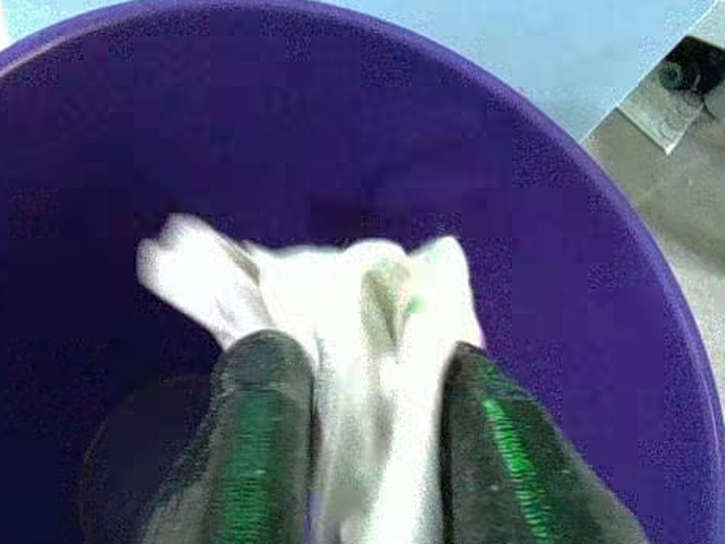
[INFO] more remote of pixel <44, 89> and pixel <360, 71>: pixel <360, 71>
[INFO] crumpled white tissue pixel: <349, 306>
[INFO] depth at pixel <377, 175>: 30.6 cm
